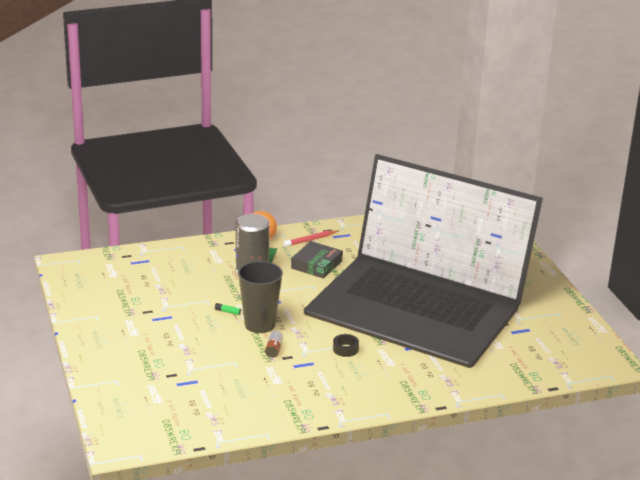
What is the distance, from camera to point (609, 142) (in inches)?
201.86

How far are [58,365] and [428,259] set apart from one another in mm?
1454

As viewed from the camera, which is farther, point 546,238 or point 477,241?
point 546,238

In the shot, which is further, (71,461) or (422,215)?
(71,461)

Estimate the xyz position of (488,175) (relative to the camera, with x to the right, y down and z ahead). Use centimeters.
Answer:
(47.2, -18.1, 385.7)

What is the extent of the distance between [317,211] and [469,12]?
43.18 inches

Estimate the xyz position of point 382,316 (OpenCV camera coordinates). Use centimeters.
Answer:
(11.7, 14.4, 258.8)

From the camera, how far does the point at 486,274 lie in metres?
2.658

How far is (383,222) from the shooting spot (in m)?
2.737

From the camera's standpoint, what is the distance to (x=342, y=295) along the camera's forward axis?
264.7cm

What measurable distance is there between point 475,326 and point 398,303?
0.157 metres

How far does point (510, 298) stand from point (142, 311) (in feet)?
2.305

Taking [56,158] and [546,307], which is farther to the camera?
[56,158]

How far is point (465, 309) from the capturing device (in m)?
2.616

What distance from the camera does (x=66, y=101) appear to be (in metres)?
5.287

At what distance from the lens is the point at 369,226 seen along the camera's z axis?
2.753 metres

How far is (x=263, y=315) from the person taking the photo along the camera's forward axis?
2.522 meters
